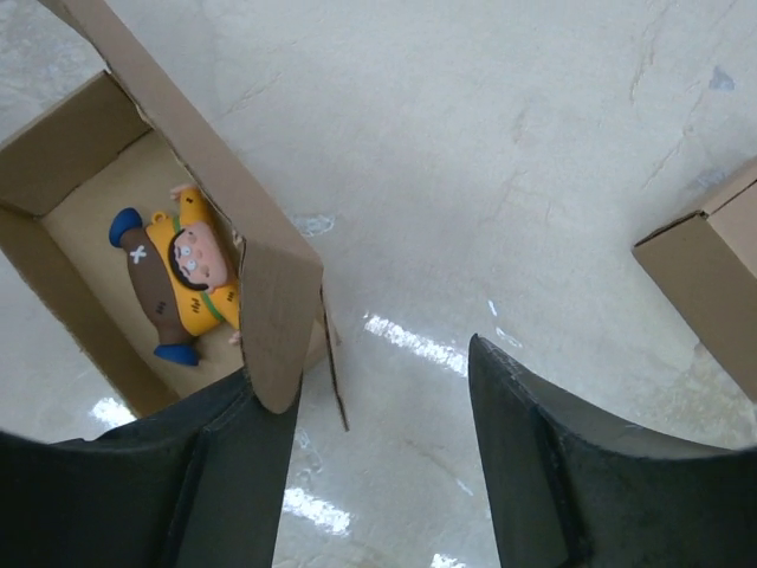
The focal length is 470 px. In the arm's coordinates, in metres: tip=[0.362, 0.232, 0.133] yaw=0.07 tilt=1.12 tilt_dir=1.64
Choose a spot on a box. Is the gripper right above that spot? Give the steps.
Box: pixel (700, 257)
Spot straight below the gripper: (385, 373)
Error right in the image: about 0.158 m
Error up in the image: about 0.053 m
Image right, in the arm's axes = (cos(yaw), sin(yaw)) = (cos(0.07), sin(0.07)) = (0.998, 0.070)
Image up, in the arm's axes = (-sin(yaw), cos(yaw)) = (-0.070, 0.998)
Move = error right * image right + error up * image up = 0.158 * (0.998, 0.070) + 0.053 * (-0.070, 0.998) = (0.154, 0.064) m
Target = tip + move = (0.362, 0.232) + (0.154, 0.064) = (0.516, 0.296) m
Distance to move = sqrt(0.154^2 + 0.064^2) = 0.167 m
Lined up (within 0.02 m)? 0.167 >= 0.02, so no
